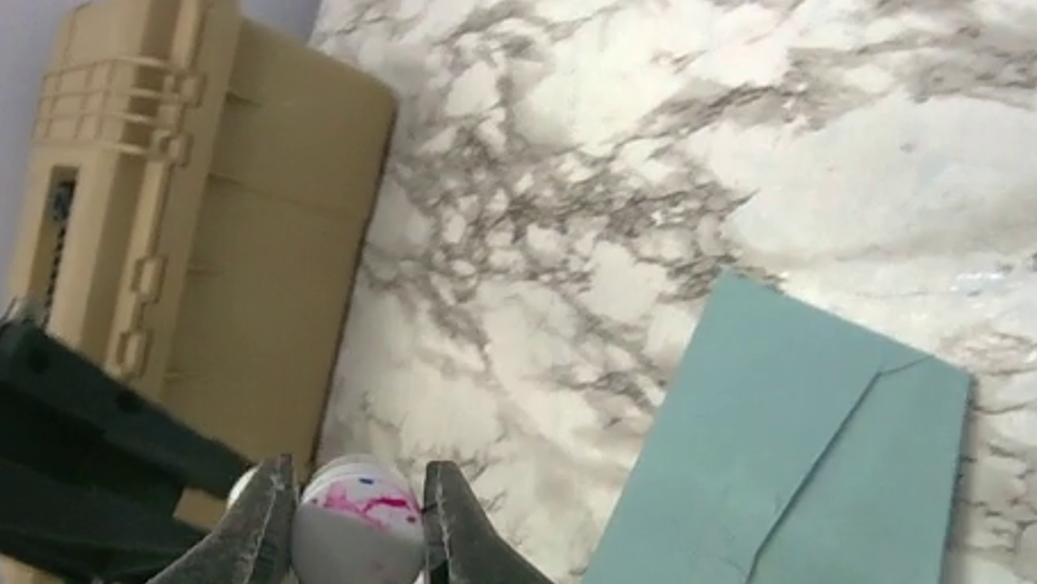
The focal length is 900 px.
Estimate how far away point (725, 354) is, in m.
0.44
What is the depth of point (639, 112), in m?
0.51
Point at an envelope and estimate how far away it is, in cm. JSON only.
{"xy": [785, 503], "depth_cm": 40.3}
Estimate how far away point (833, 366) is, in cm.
39.6
